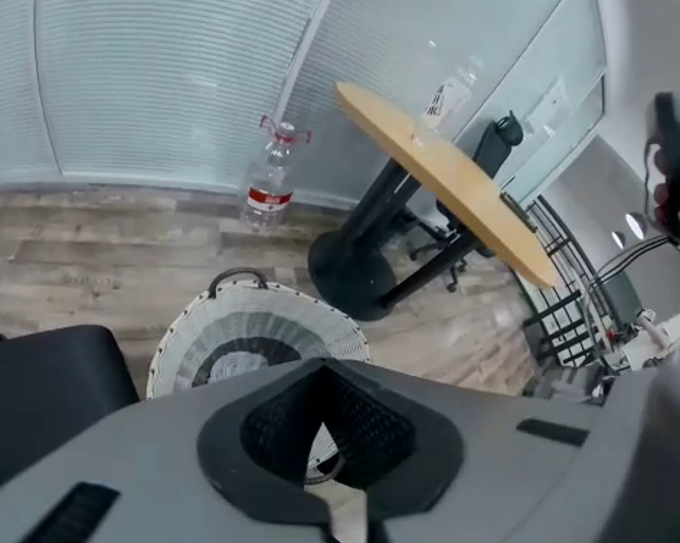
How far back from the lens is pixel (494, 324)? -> 1709 millimetres
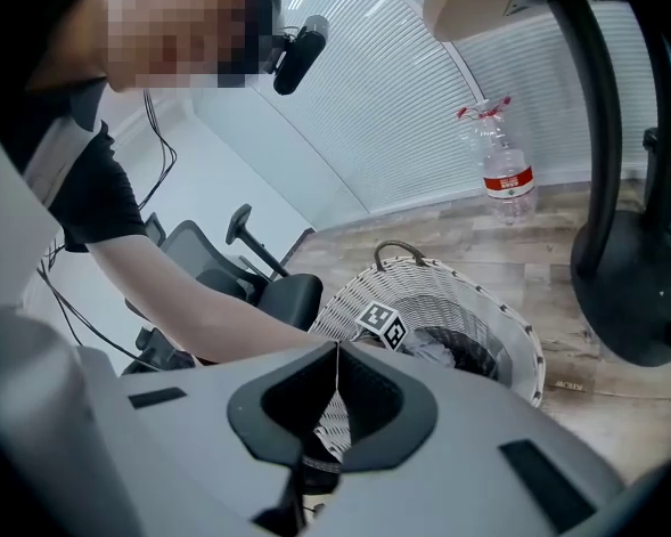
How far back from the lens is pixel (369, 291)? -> 452 millimetres
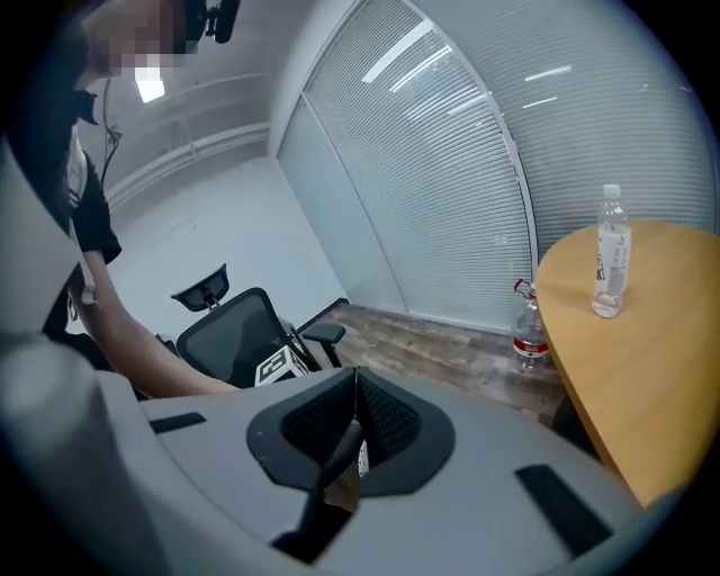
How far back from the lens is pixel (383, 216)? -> 1285 millimetres
